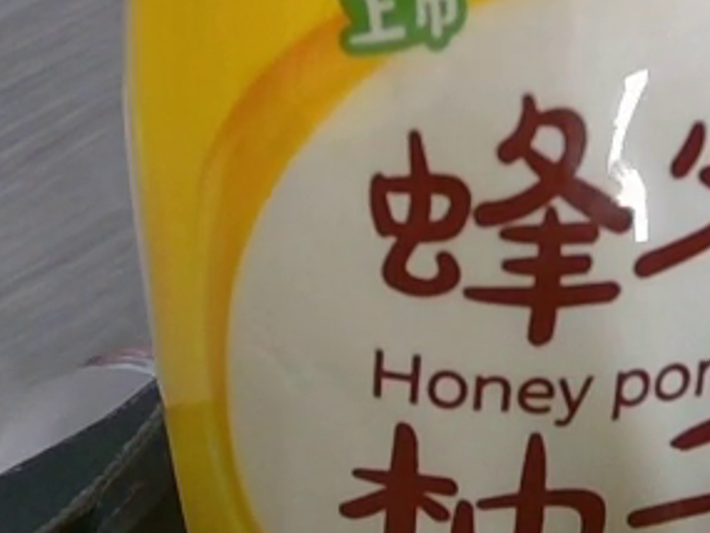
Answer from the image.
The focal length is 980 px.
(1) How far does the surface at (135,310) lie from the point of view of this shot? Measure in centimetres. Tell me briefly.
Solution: Looks like 40 cm.
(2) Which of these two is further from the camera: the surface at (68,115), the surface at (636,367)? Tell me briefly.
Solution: The surface at (68,115) is further.
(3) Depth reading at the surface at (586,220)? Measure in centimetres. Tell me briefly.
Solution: Somewhere near 7 cm.
